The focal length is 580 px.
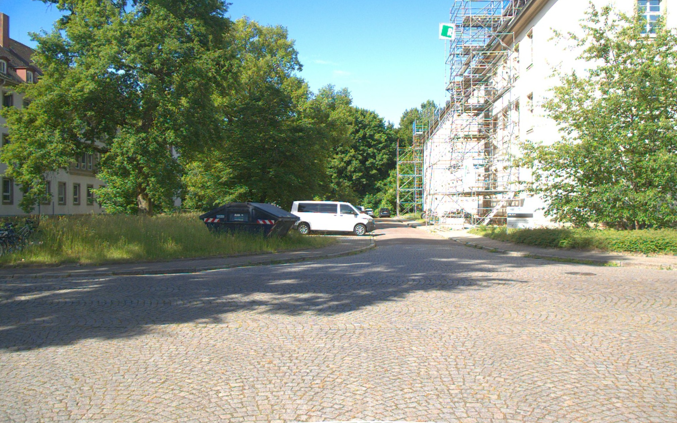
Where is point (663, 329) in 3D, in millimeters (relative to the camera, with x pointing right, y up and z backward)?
(4090, -1417, -7275)

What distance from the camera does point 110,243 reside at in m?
18.6

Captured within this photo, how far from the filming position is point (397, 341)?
659cm

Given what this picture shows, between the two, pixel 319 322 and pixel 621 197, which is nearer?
pixel 319 322

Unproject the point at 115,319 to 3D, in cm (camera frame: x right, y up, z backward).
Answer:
(-310, -143, -809)

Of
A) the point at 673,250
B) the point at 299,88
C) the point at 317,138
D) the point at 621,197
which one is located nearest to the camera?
the point at 673,250

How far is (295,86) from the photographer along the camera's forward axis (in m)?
60.8

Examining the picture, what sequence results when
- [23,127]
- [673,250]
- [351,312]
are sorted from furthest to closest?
1. [23,127]
2. [673,250]
3. [351,312]

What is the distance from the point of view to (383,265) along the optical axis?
15573 millimetres

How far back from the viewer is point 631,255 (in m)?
18.2

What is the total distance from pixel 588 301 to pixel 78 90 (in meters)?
32.4

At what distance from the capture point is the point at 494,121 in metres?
42.5

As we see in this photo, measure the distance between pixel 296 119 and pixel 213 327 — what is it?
57006 mm

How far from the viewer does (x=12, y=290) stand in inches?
440

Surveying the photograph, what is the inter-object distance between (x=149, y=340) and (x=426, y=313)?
3.80 metres

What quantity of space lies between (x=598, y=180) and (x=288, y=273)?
14821mm

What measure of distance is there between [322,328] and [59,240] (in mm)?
12739

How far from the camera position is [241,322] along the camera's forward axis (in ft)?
26.0

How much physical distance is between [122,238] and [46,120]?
1972 cm

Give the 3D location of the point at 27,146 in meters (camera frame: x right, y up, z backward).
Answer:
(-18.00, 3.59, -33.64)

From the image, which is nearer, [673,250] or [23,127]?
[673,250]

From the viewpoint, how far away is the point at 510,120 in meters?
37.5

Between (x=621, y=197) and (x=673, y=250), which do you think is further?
(x=621, y=197)
